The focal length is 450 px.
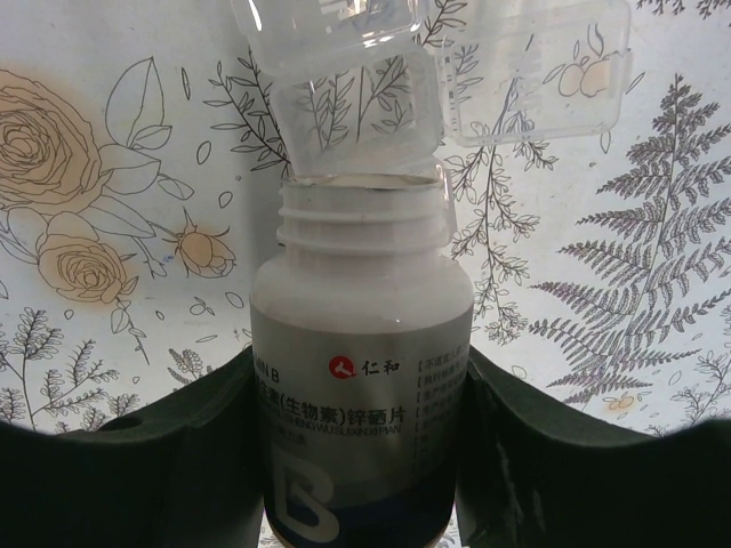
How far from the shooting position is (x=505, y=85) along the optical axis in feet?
0.43

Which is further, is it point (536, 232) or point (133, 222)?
point (536, 232)

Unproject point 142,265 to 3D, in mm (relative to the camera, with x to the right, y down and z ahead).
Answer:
(-74, -4, 147)

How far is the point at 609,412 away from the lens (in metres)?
0.24

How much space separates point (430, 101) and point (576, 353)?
14.0 cm

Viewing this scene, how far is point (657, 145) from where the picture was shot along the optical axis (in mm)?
149

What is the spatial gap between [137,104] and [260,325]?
7.3cm

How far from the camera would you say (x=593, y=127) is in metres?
0.14

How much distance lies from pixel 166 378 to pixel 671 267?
210 mm

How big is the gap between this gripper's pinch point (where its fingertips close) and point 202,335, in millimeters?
63

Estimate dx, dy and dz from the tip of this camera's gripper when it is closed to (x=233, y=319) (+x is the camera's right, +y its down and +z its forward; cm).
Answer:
(-4.8, -0.4, 1.7)

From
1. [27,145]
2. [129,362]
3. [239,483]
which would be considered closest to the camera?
[239,483]

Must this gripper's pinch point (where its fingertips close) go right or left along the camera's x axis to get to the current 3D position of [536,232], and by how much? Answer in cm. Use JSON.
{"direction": "right", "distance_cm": 6.3}

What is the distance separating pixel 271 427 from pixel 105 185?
8.8cm

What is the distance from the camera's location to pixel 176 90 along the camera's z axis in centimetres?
11.9

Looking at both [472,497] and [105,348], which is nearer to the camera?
[472,497]

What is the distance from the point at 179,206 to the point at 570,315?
0.16m

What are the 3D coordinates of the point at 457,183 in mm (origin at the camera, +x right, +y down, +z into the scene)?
(30, -31, 147)

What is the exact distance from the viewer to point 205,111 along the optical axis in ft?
0.40

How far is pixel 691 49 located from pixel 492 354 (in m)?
0.13

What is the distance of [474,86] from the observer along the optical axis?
12.9 centimetres

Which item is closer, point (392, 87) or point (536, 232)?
point (392, 87)

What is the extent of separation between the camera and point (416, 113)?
13.1 cm

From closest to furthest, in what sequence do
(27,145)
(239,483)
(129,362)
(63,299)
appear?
1. (239,483)
2. (27,145)
3. (63,299)
4. (129,362)

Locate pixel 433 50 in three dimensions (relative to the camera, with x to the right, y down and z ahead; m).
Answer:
(0.018, -0.062, 0.122)

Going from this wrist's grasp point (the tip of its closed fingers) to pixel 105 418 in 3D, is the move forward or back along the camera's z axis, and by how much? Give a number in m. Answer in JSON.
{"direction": "forward", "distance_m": 0.037}

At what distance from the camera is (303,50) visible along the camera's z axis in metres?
0.10
